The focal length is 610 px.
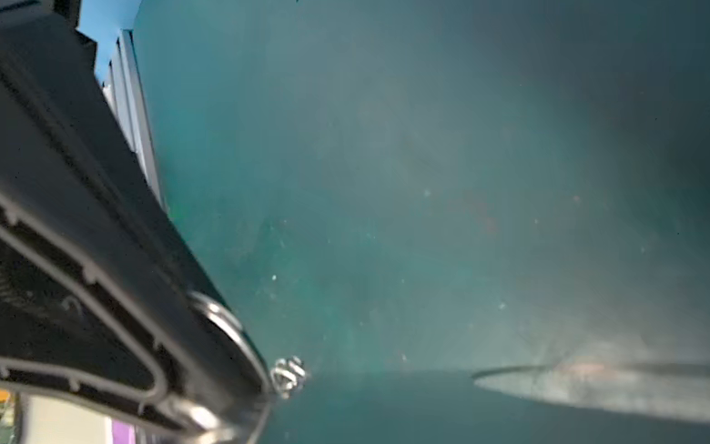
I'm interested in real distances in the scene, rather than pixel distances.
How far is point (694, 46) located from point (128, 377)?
5.67 inches

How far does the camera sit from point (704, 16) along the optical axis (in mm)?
163

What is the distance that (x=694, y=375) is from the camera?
156 mm

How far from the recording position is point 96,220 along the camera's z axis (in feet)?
0.304

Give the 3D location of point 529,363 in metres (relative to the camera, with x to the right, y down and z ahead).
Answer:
(0.042, 0.033, 0.187)

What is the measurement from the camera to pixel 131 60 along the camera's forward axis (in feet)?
2.024

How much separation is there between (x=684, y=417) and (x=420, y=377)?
76 millimetres

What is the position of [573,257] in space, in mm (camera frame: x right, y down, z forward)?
(52, 7, 181)

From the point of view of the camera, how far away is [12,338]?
0.105m

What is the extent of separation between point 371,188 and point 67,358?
0.526 feet

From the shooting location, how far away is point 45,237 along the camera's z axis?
0.093m

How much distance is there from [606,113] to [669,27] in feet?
0.075

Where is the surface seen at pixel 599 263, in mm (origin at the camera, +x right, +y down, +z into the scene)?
(56, 8, 175)

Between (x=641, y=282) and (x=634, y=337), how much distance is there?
12mm

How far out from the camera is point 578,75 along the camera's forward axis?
0.186 m

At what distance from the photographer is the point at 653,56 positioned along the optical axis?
0.560ft

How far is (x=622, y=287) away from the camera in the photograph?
0.558 feet
